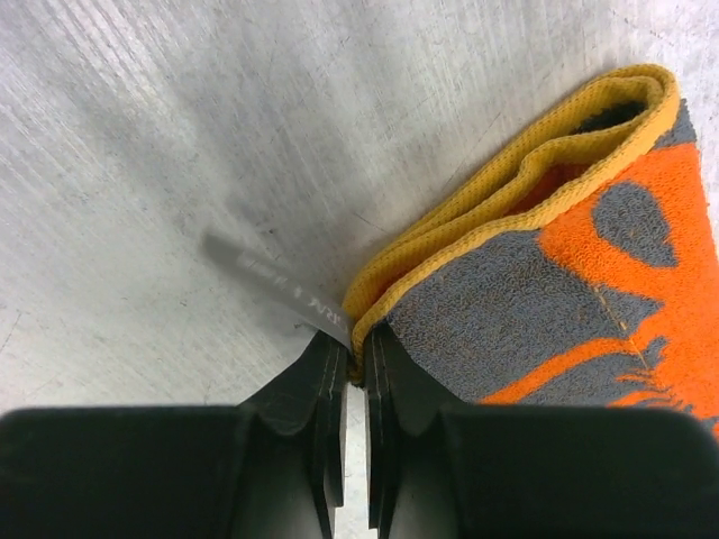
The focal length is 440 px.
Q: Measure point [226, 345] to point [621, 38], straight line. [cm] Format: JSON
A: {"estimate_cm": 14.5}
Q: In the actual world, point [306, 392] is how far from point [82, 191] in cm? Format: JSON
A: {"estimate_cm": 7.6}
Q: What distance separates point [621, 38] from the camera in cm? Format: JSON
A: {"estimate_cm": 11.4}
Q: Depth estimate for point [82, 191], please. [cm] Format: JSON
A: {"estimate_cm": 10.8}
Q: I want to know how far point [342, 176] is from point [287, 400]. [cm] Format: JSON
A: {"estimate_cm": 6.4}
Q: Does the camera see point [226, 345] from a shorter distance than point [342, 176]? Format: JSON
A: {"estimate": false}
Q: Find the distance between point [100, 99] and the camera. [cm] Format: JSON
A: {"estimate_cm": 9.7}
